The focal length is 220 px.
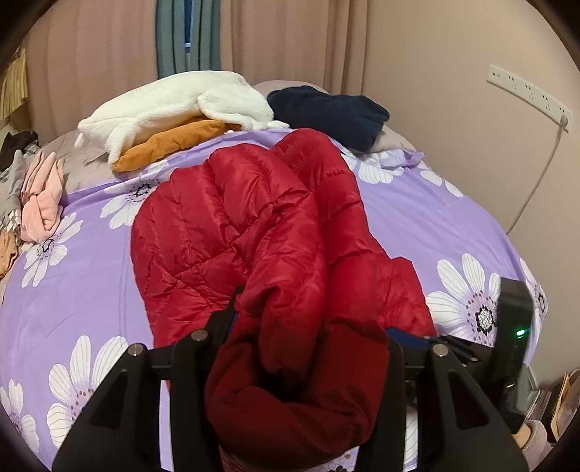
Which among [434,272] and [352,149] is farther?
[352,149]

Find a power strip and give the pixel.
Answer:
[526, 91]

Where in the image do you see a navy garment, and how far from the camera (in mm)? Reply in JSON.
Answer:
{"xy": [326, 113], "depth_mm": 594}

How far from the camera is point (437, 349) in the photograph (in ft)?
0.206

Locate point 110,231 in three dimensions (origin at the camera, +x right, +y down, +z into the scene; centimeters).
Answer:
(-41.8, -1.8, 39.6)

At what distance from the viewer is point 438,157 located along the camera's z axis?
1027 mm

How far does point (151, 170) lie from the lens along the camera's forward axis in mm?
495

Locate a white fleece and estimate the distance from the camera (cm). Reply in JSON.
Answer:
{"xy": [174, 102], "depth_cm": 47.7}

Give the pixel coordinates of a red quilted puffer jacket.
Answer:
[232, 232]

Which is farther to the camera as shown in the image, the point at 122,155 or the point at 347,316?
the point at 122,155

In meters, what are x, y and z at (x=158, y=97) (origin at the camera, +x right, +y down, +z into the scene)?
(-0.374, -0.403, 0.457)

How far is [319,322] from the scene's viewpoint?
0.245ft

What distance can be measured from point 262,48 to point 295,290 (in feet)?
5.065

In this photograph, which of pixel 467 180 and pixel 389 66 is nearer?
pixel 467 180

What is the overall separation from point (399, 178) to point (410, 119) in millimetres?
921

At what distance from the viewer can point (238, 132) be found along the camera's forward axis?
548 mm

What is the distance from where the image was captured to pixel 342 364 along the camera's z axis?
6.0cm

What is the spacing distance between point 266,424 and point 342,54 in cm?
179.8

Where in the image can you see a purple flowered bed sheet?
(91,254)

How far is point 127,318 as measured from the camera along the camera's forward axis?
0.261 meters

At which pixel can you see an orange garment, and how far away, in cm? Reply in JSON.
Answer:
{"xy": [174, 142], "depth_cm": 49.6}

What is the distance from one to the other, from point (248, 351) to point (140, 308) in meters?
0.314

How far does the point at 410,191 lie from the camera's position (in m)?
0.520
